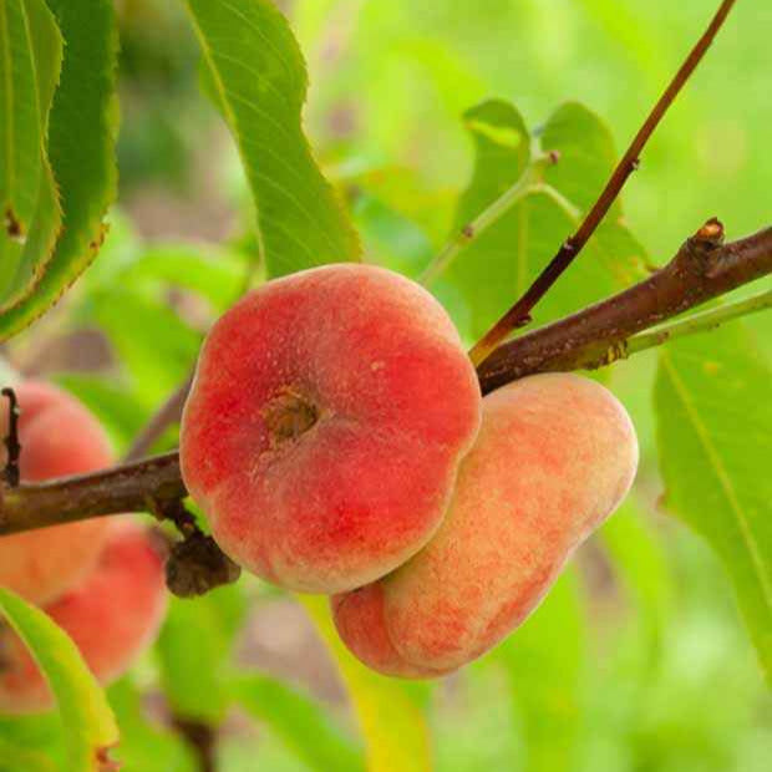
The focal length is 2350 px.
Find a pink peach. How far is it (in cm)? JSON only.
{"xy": [329, 426], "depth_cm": 44.7}
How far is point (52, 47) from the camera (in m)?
0.470
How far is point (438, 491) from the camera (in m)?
0.438
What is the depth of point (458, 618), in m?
0.444
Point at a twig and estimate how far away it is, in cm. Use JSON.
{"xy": [489, 216], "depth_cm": 52.0}
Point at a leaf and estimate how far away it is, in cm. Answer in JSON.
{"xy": [539, 219], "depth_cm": 57.1}
